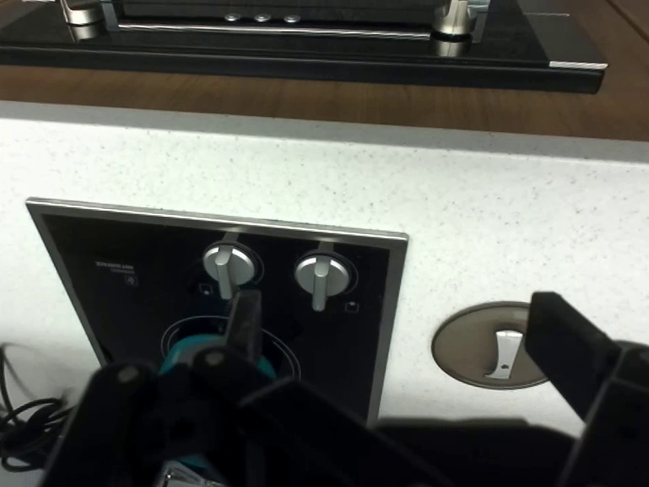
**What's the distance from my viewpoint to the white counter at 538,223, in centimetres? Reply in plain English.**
From the viewpoint of this photo, the white counter at 538,223 is 33.2 cm away.

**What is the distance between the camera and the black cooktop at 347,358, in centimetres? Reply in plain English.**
The black cooktop at 347,358 sits 46.2 cm from the camera.

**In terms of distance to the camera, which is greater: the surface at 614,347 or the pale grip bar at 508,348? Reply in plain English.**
Checking the surface at 614,347 against the pale grip bar at 508,348, the farther from the camera turns out to be the pale grip bar at 508,348.

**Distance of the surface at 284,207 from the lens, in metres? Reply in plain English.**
The estimated depth of the surface at 284,207 from the camera is 0.352 m.

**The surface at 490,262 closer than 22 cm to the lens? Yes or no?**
No.

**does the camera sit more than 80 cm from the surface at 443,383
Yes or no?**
No.

